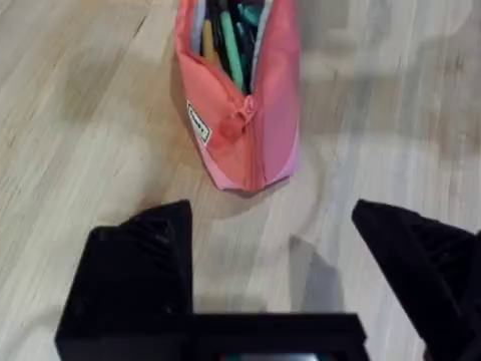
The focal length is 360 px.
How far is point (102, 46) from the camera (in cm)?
37.3
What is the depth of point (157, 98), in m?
0.355
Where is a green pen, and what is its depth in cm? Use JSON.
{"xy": [225, 16], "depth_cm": 34.7}
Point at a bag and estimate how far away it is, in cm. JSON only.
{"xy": [246, 124], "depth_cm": 25.4}
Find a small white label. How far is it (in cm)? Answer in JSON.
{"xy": [203, 130], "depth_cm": 30.1}
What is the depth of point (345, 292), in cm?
30.2
